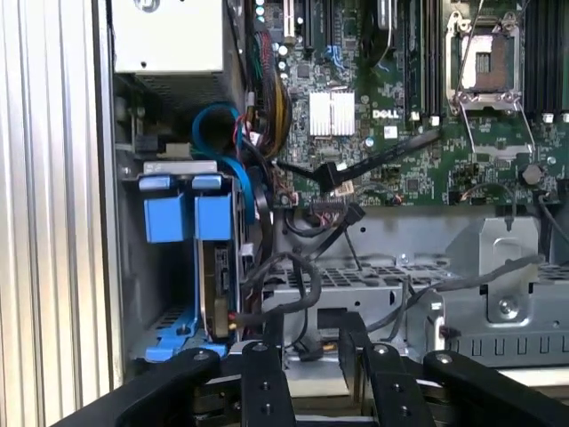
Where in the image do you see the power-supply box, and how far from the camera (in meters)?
[170, 36], 0.197 meters

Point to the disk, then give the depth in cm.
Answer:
(214, 294), 21.9 cm

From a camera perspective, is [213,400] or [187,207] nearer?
[213,400]

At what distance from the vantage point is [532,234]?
0.905 feet

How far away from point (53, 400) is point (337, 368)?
0.323 meters

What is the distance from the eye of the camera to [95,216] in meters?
0.361

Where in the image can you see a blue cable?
(196,129)

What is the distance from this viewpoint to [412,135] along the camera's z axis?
34.9 cm

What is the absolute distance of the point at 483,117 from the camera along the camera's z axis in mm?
350

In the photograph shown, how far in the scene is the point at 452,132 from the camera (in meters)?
0.350

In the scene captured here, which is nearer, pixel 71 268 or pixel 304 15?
pixel 304 15

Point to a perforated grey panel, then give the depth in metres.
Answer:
[356, 277], 0.315 metres

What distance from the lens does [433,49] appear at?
337mm

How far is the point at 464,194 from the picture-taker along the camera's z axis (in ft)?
1.150

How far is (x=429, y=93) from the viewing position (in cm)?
33.8

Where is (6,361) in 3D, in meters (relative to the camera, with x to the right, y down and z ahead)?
(-0.290, 0.150, 0.362)

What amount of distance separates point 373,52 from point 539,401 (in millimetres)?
277

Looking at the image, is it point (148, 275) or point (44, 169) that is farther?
point (44, 169)

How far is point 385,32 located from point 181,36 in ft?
0.534

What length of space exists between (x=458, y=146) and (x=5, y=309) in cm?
49.3

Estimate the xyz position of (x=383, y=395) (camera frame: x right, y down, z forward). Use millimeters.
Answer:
(24, 44, 87)
